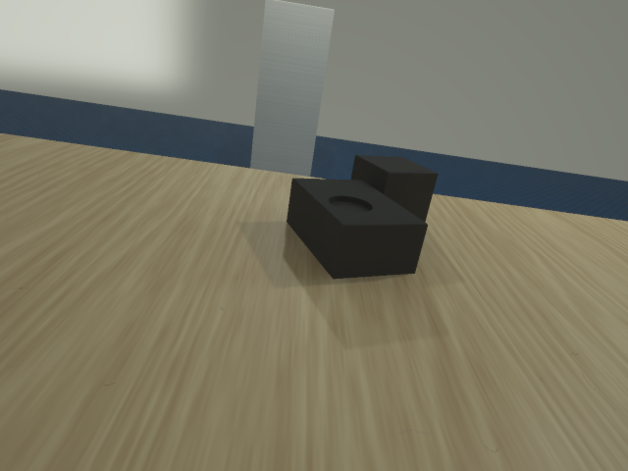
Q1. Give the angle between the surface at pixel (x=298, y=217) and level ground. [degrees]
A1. Approx. 90 deg

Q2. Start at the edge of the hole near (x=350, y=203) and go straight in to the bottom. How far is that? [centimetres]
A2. Approx. 0.4 cm

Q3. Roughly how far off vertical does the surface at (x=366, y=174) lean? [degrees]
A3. Approx. 0 deg

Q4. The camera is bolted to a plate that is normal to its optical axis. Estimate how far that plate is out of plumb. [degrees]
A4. Approx. 23 deg

